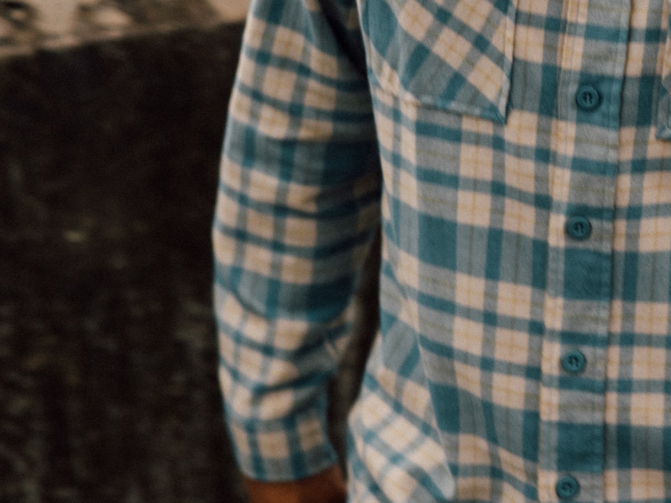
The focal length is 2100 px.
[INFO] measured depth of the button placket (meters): 1.38
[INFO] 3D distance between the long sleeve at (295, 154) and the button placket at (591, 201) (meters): 0.28
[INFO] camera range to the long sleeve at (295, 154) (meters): 1.56
